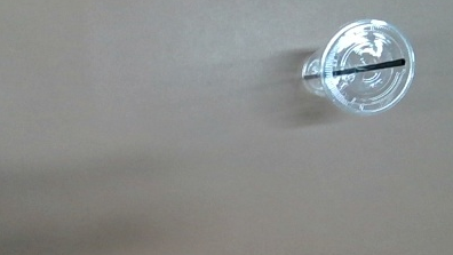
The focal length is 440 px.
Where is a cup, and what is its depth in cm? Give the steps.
Location: (362, 70)
Endpoints: (330, 100), (402, 35)
Size in the image = sqrt((402 - 330)^2 + (100 - 35)^2) = 97 px
Physical size: about 9.7 cm
Depth = focal length * physical size / size in the image = 440 * 9.7 / 97 = 44.0 cm
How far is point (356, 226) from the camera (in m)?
0.63
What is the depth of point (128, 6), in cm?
57.7
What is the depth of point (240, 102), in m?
0.60
